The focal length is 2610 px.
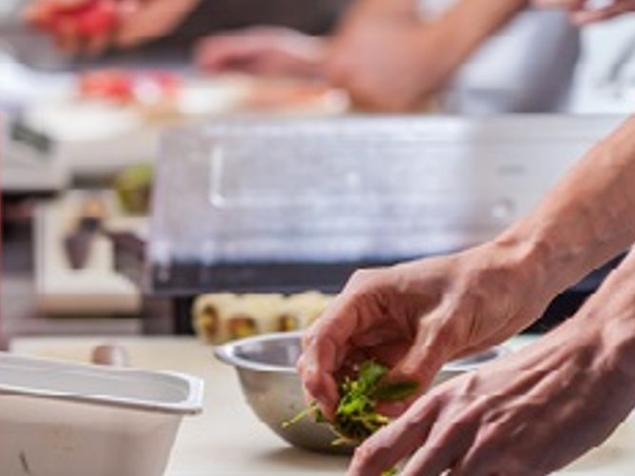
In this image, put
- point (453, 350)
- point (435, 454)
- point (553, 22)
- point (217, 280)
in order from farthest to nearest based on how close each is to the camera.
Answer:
point (553, 22) > point (217, 280) > point (453, 350) > point (435, 454)

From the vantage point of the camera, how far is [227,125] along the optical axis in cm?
365

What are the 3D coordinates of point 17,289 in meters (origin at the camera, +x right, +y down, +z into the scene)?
(-0.45, 0.08, 3.87)

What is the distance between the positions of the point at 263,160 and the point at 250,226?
0.26 meters

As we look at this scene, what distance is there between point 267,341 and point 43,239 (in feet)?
4.94

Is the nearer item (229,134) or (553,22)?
(229,134)

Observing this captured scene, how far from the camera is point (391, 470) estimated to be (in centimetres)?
205

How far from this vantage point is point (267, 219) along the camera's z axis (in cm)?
323

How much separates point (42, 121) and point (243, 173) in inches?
70.0

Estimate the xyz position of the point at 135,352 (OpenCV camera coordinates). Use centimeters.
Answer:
(-21, 13, 297)

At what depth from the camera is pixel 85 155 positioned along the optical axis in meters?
4.76

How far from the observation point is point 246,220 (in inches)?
127

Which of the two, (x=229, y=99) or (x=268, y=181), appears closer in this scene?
(x=268, y=181)

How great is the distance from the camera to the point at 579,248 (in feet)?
7.61

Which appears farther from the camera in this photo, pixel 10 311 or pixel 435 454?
pixel 10 311

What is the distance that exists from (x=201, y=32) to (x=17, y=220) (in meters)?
3.67

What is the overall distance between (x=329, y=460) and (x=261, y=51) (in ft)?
11.1

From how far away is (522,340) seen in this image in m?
3.10

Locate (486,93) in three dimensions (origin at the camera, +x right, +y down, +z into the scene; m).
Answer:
(0.35, -0.30, 5.39)

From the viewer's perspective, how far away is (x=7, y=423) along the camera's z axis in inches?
81.7

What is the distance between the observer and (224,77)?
237 inches

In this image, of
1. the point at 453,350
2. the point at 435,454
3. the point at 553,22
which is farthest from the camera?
the point at 553,22

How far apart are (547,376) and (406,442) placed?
0.11 metres
